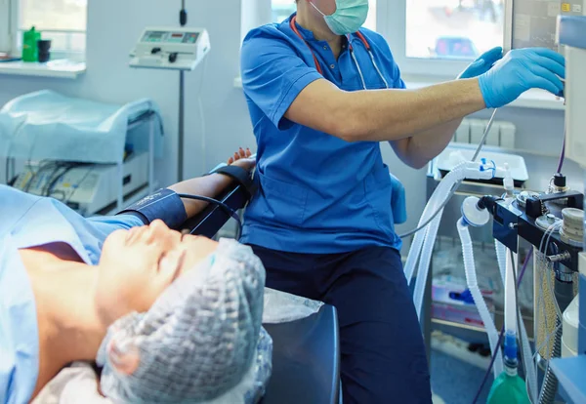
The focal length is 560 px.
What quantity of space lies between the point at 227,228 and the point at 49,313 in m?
2.19

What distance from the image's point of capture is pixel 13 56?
11.4ft

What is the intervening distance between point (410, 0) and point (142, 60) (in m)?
1.33

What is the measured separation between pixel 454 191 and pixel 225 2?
169 centimetres

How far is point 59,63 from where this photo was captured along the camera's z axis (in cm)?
325

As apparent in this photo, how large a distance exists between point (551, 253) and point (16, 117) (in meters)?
2.41

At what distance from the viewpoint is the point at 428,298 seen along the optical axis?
79.6 inches

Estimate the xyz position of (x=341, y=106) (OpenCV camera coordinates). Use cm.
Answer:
(11, -22, 131)

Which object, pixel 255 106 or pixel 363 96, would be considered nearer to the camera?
pixel 363 96

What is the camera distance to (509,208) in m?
1.22

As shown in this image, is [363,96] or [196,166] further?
[196,166]

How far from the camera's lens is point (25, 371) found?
837 mm

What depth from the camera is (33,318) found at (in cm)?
88

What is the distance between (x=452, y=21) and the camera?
2727mm

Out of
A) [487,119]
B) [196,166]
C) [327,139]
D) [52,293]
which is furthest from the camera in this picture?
[196,166]

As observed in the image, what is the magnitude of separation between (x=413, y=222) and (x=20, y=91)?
240 cm

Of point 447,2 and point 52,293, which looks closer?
point 52,293

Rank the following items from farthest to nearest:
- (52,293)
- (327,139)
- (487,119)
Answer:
(487,119), (327,139), (52,293)

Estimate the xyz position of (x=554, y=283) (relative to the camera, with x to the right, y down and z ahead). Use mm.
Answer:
(515, 161, 1106)

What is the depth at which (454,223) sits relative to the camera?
1979mm

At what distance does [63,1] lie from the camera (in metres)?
3.36

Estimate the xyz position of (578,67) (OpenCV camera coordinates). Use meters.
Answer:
(0.40, -0.19, 0.78)

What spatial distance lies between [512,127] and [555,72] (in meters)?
1.41
